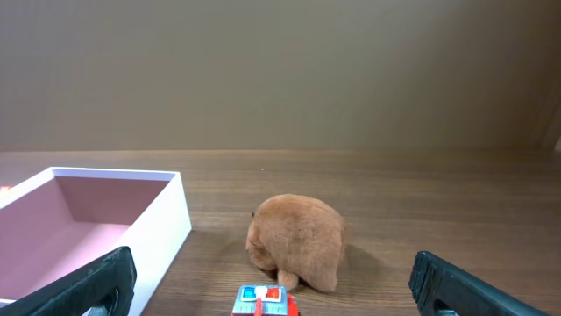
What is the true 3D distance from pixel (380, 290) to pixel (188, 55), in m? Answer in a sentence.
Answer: The straight-line distance between pixel (380, 290) and pixel (188, 55) is 0.520 m.
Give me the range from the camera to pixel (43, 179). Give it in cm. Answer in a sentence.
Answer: Pixel (43, 179) sits 37.0 cm from the camera.
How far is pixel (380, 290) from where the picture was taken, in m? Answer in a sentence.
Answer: From the viewpoint of this photo, pixel (380, 290) is 0.300 m away.
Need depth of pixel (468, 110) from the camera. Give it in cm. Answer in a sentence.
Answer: Measured from the camera, pixel (468, 110) is 57.9 cm away.
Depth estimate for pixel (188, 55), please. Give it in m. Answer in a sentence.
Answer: Measured from the camera, pixel (188, 55) is 0.565 m away.
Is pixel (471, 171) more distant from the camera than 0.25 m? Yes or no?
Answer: yes
